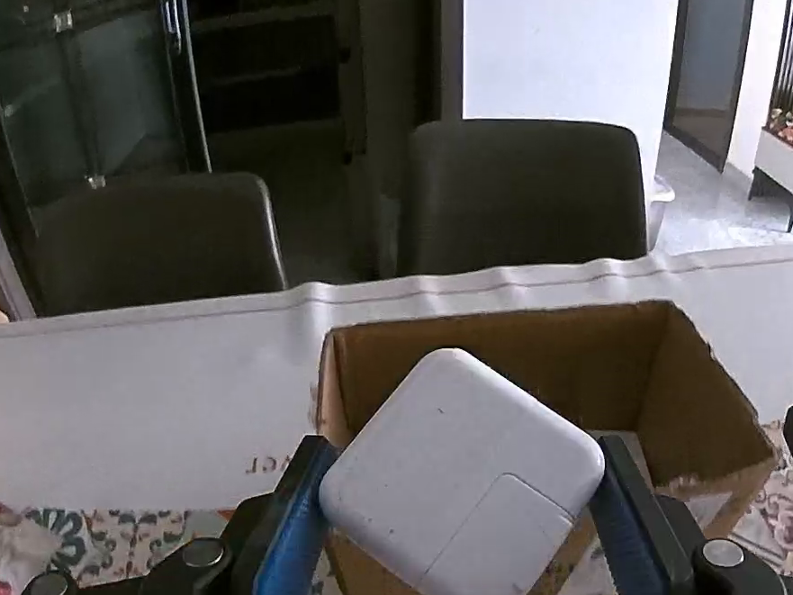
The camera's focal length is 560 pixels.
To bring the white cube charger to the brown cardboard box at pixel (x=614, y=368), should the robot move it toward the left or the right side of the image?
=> Right
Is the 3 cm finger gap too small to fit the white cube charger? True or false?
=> True
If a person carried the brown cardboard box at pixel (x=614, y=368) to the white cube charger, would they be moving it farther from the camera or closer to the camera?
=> Closer
